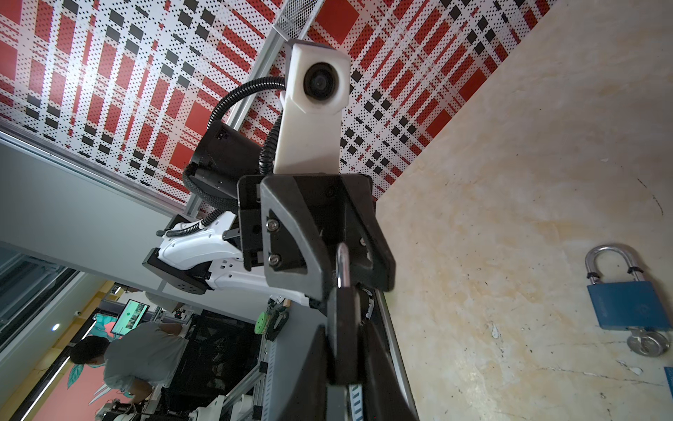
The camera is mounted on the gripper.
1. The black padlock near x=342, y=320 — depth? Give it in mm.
80 mm
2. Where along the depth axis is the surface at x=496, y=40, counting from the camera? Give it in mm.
562 mm
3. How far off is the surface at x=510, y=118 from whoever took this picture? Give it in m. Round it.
0.44 m
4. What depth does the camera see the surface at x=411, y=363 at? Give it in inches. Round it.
15 in
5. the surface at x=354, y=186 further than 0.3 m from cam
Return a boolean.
false
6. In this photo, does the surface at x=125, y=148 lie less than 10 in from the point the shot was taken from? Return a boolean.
false
